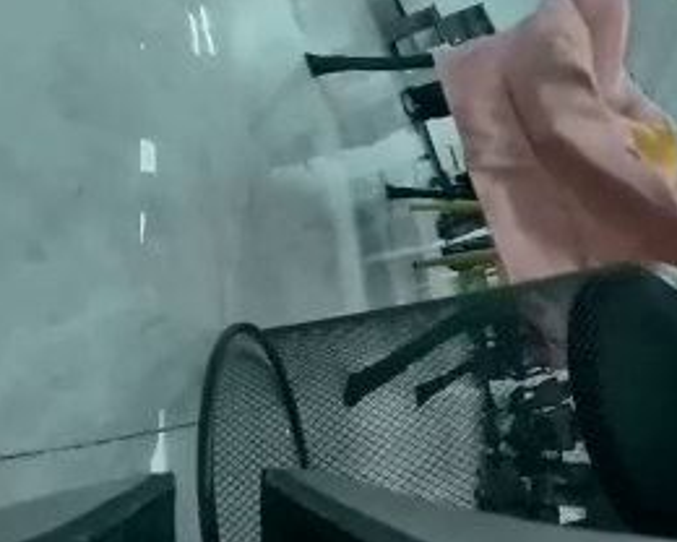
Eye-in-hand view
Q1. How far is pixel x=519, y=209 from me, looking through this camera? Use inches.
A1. 21 in.

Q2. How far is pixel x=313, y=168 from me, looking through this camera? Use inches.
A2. 24 in.

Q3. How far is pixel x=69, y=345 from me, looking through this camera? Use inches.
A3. 7 in.

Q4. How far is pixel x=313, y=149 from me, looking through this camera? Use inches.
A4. 25 in.

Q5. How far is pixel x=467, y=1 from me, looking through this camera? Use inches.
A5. 177 in.

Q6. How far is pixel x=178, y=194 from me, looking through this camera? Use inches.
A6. 11 in.

